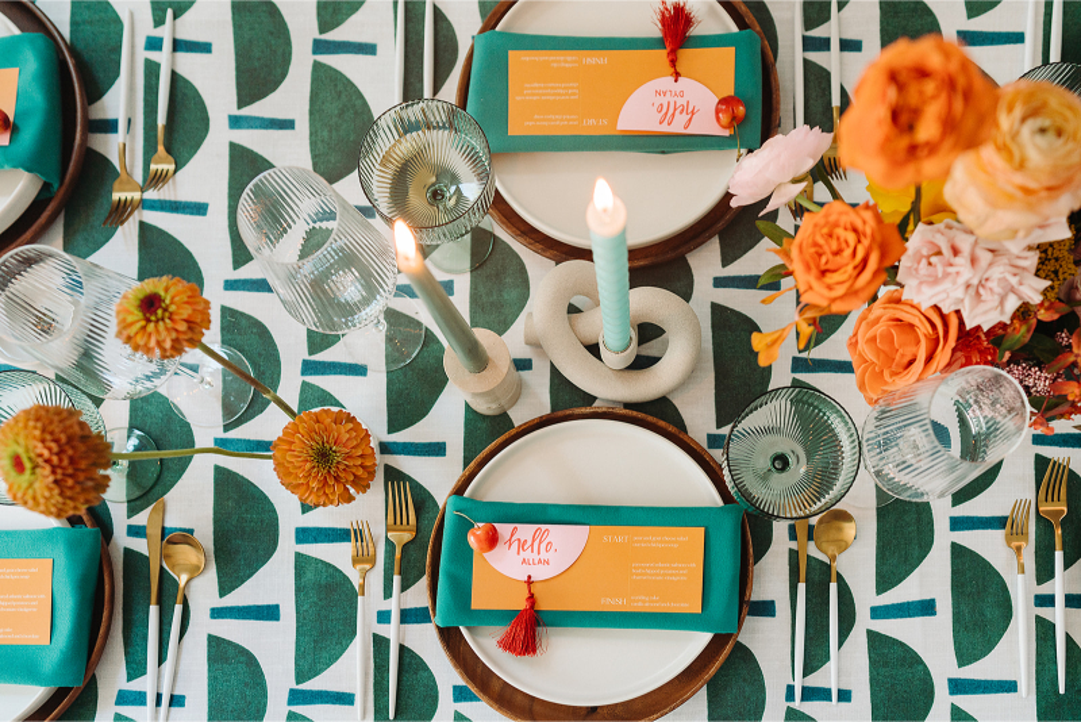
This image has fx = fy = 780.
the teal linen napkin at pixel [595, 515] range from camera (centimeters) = 73.3
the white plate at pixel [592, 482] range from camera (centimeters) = 75.6
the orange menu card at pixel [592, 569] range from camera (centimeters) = 72.3
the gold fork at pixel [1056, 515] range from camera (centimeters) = 74.8
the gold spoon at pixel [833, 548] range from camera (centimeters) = 74.9
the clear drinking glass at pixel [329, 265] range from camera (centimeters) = 63.3
